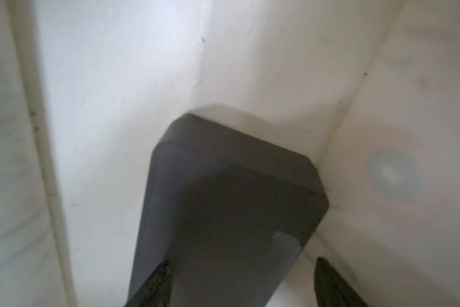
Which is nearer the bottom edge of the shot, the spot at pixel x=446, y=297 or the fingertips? The spot at pixel x=446, y=297.
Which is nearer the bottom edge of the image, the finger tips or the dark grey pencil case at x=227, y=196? The finger tips.
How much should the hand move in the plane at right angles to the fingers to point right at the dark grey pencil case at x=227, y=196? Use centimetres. 0 centimeters to the left; 3 centimeters up.
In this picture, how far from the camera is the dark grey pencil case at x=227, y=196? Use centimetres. 8 centimeters.
